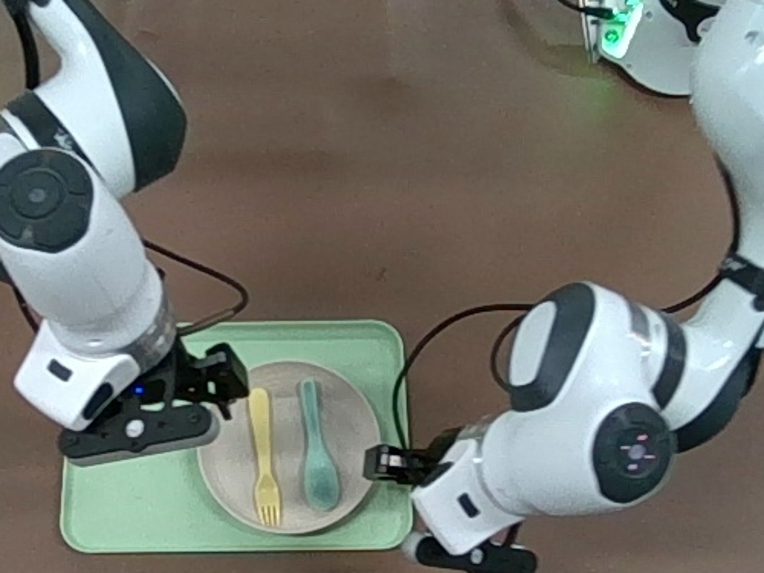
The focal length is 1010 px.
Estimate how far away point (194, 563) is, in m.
1.085
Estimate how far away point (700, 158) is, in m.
1.251
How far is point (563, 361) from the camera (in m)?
0.733
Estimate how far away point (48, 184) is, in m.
0.624
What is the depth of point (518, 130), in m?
1.277
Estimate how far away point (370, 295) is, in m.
1.191
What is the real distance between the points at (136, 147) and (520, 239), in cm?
65.4
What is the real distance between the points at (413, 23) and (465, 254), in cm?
34.6
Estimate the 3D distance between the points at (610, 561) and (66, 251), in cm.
72.0
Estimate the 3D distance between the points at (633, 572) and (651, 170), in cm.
51.0
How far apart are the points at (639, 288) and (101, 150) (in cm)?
74.8
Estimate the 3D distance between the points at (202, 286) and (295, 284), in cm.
11.1
